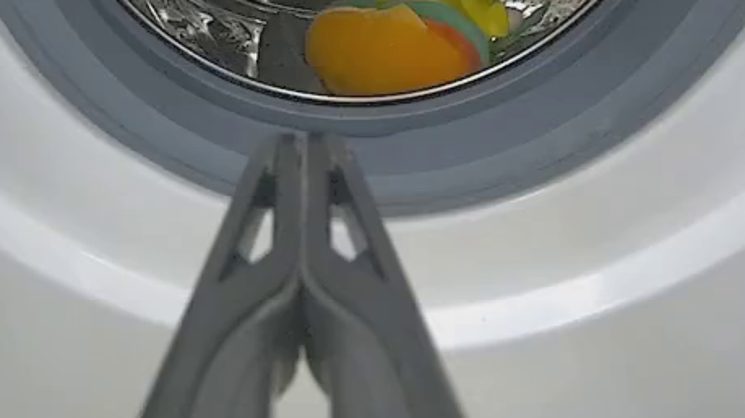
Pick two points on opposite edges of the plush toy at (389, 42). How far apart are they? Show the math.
Physical size ≈ 15.8 cm
Edges: (315, 69), (500, 3)
Apparent size = √((500 - 315)² + (69 - 3)²) = 196 px
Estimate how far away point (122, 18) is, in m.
0.42
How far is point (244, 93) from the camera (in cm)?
45.4
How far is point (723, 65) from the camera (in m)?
0.35
